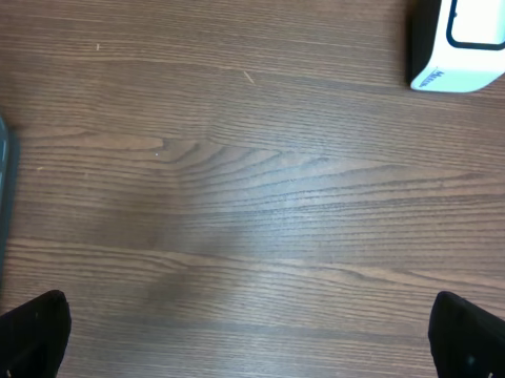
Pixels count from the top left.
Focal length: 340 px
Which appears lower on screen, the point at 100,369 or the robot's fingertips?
The point at 100,369.
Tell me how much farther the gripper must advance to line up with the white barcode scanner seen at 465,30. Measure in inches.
~12.3 inches.
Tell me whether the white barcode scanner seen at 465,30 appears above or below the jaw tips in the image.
Above.
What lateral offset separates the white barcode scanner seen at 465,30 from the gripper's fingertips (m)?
0.224 metres to the right.
